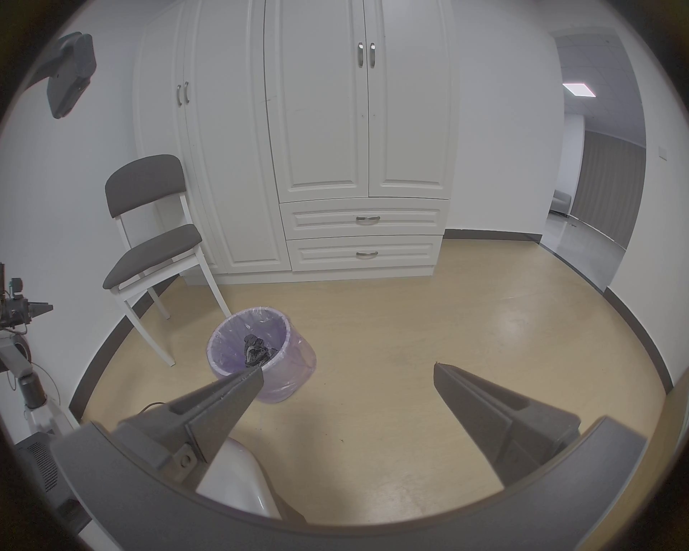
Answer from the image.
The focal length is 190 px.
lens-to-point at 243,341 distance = 52 centimeters.
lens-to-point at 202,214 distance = 78 centimeters.
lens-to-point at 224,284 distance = 104 centimeters.
